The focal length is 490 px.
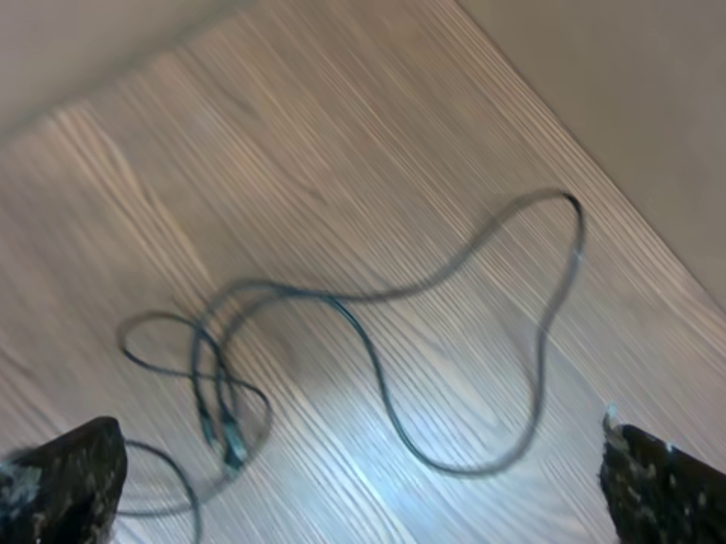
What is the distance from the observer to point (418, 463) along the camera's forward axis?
0.426 metres

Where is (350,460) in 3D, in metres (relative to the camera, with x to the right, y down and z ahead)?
(-0.011, 0.161, 0.419)

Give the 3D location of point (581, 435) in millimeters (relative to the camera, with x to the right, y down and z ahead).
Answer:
(202, 152, 450)

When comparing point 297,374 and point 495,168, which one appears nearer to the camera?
point 297,374

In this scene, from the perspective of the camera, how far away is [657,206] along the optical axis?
482 mm

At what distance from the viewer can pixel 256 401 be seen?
420mm

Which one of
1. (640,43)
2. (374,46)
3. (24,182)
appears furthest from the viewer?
(374,46)

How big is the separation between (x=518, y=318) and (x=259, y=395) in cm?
24.8

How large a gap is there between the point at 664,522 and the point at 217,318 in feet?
1.296

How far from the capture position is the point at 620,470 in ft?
0.288

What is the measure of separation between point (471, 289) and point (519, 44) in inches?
10.31

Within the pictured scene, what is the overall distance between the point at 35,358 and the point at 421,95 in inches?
16.84

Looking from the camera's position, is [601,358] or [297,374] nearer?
[297,374]

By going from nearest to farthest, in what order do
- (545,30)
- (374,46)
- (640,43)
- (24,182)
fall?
(640,43) → (24,182) → (545,30) → (374,46)

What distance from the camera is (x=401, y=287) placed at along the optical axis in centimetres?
45.8

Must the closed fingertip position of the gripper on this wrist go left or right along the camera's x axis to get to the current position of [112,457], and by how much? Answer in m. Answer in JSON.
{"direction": "left", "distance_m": 0.047}

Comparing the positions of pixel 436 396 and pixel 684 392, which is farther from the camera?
pixel 684 392

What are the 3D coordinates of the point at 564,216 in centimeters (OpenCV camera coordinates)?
(20.5, -5.6, 49.6)

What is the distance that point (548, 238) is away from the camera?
48.9 cm

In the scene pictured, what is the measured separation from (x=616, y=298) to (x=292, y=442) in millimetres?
341

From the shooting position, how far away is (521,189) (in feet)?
1.628

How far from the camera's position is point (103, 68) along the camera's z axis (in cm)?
46.2

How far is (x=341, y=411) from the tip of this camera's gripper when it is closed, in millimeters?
343

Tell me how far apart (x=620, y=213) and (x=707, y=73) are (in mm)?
164

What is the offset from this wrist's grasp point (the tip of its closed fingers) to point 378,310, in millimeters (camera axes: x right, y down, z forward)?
(14, 1, 355)

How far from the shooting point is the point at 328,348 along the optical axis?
437 millimetres

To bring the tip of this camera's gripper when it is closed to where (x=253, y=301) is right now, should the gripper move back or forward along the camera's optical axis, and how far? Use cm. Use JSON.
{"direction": "forward", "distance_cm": 34.2}
